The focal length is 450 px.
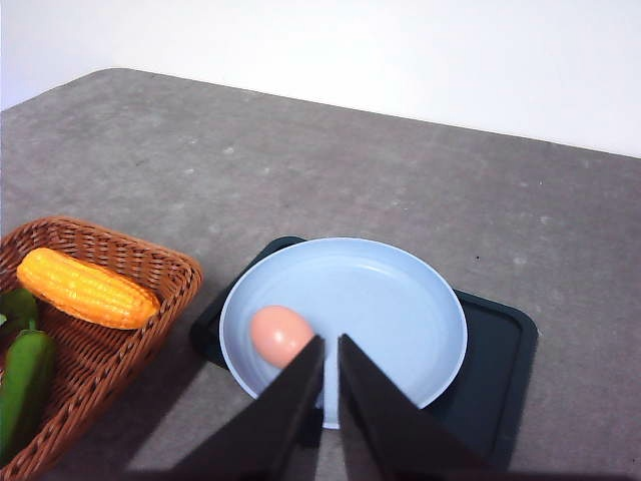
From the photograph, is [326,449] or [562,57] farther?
[562,57]

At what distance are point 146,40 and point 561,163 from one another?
0.77 meters

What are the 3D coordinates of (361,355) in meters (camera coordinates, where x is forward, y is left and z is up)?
(0.109, -0.008, -0.028)

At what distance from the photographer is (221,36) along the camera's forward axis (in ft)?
2.62

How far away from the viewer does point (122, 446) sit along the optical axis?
322mm

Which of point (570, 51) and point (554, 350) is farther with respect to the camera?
point (570, 51)

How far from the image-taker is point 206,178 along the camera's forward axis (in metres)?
0.60

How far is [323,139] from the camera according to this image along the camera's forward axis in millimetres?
682

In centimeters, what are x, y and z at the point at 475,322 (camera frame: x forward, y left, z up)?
(40.3, -13.0, -7.3)

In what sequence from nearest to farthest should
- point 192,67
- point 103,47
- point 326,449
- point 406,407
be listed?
point 406,407 < point 326,449 < point 192,67 < point 103,47

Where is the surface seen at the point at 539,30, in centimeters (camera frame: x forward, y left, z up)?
(58.9, -27.2, 27.0)

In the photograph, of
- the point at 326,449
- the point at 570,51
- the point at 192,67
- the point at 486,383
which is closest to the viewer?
the point at 326,449

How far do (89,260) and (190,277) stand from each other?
0.13 m

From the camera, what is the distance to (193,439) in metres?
0.33

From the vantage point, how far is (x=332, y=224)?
51.9cm

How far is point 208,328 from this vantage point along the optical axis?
39.9cm

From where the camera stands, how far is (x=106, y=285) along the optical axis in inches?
14.78

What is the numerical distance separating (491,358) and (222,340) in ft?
0.71

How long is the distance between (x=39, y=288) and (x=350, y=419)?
37.7 centimetres

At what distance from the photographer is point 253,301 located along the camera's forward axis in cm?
40.3

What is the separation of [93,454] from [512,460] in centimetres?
29.0

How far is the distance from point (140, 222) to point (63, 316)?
0.494 feet

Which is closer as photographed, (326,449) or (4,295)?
(326,449)
